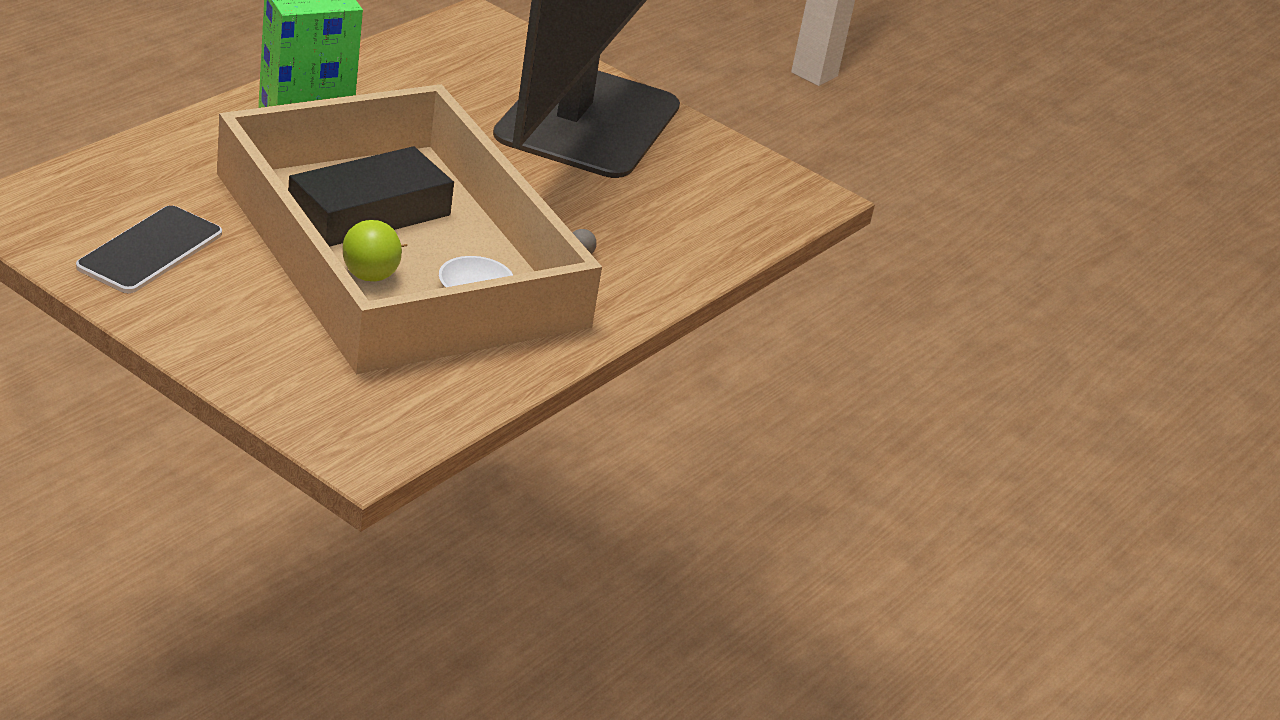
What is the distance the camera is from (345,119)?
2362mm

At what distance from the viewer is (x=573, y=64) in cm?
239.1

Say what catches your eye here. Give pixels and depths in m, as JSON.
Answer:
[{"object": "monitor", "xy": [593, 99], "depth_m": 2.574}, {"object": "phone", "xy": [149, 249], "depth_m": 2.185}]

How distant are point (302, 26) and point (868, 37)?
97.64 inches

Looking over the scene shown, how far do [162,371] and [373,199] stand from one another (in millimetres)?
325

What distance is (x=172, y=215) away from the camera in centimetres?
224.1

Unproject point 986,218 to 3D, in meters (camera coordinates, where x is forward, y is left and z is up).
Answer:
(4.094, -0.656, 0.268)

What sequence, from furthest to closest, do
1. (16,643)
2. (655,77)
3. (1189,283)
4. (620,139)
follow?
(655,77) > (1189,283) > (16,643) > (620,139)

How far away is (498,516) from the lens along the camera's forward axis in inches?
124.94

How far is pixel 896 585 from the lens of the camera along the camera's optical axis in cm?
318.2

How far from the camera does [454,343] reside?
6.960ft

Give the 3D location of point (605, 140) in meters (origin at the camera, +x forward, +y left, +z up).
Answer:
(2.499, 0.040, 0.254)

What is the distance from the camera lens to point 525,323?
2154 mm

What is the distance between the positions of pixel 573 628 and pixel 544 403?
965 millimetres

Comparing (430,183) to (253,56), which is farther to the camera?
(253,56)

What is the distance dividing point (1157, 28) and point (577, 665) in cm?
260.8

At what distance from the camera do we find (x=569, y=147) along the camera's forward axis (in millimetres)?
2473

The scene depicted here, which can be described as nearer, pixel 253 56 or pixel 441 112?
pixel 441 112
